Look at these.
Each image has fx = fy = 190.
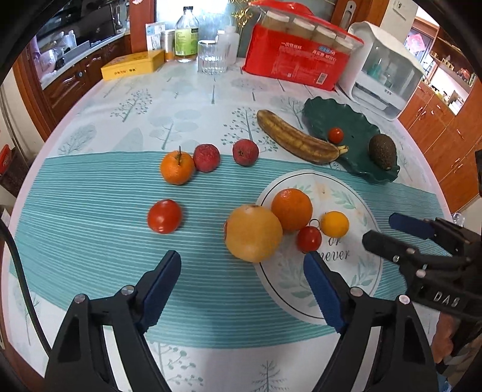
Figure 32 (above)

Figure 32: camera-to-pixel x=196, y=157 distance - 20.7 cm
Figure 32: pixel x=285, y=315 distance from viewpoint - 15.7 cm
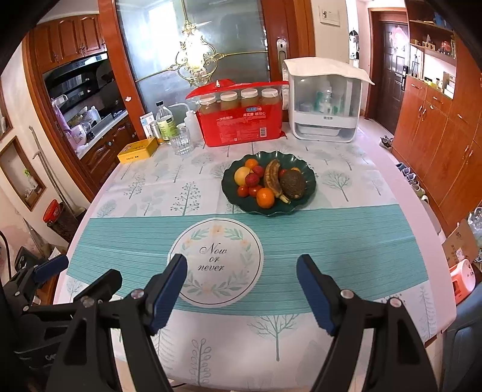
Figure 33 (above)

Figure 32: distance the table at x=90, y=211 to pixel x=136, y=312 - 18.7 cm
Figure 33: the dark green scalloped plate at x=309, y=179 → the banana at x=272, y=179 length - 10.3 cm
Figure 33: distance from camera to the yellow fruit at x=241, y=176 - 45.0 cm
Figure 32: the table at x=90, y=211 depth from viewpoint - 17.6 cm
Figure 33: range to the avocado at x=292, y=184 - 40.1 cm
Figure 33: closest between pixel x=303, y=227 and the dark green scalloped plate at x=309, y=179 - pixel x=303, y=227
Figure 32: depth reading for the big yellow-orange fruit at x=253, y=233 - 14.7 cm
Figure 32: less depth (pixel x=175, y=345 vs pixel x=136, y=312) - pixel x=136, y=312
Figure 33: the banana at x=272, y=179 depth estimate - 43.0 cm
